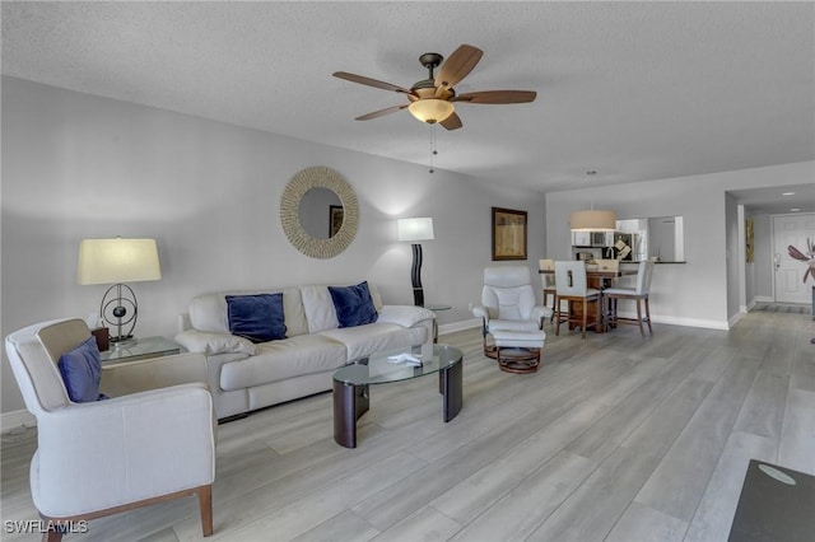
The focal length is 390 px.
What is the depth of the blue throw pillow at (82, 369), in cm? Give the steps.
Endpoints: (90, 335), (101, 399)
True size ≈ 27.1 cm
Size in the image = sqrt((101 - 90)^2 + (399 - 335)^2) = 65 px
Depth = focal length * true size / size in the image = 390 * 27.1 / 65 = 162.6 cm
